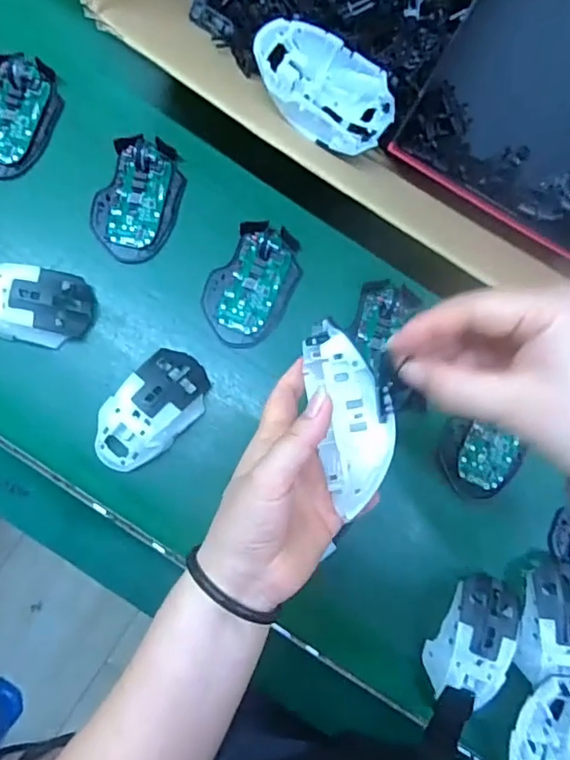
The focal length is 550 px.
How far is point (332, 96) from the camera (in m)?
0.411
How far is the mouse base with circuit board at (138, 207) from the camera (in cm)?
51.3
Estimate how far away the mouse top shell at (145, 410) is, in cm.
48.3
